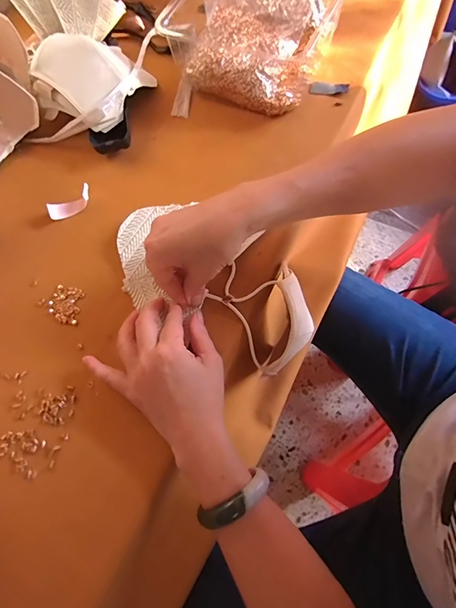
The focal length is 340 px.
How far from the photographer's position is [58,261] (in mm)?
403

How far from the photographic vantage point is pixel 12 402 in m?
0.352

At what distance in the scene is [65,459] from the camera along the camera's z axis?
13.12 inches

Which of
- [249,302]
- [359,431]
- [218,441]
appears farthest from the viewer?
[359,431]

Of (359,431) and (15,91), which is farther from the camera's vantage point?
(359,431)

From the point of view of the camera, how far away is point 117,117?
43.7cm

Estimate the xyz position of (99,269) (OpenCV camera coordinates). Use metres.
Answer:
(-0.148, -0.040, 0.396)

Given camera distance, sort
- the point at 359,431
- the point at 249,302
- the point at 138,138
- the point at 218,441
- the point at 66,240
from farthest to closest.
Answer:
the point at 359,431
the point at 138,138
the point at 66,240
the point at 249,302
the point at 218,441

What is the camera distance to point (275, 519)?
302mm

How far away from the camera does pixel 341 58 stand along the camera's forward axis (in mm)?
463

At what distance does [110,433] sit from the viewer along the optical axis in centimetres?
34.2

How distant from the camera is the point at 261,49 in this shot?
41.9 cm

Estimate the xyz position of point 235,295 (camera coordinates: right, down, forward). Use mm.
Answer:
(8, -9, 367)

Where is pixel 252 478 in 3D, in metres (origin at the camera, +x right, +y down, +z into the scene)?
(0.022, 0.152, 0.301)

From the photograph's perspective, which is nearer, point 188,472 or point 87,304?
point 188,472

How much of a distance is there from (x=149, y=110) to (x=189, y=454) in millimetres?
438

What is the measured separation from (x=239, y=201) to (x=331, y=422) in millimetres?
854

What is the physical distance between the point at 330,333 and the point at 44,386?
1.202ft

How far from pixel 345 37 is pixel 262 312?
0.393m

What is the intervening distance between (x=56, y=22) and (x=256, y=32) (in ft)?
0.881

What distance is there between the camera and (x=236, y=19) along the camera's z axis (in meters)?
0.429

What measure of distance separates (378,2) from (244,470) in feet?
2.100

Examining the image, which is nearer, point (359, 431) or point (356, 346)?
point (356, 346)
